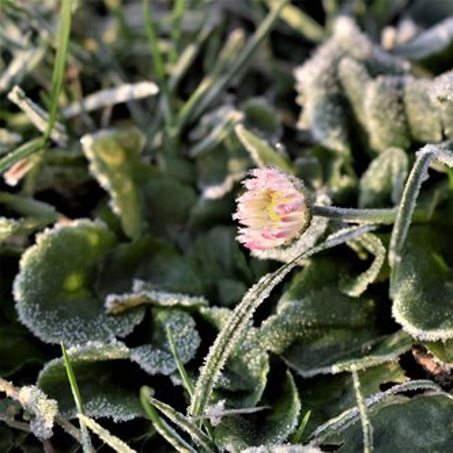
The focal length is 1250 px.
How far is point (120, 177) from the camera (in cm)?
25.9
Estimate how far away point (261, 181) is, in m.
0.21
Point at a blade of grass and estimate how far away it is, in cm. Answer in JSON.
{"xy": [246, 316], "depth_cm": 21.5}
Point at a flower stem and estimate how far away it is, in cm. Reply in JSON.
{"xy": [357, 214], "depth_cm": 22.4}
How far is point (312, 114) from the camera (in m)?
0.26
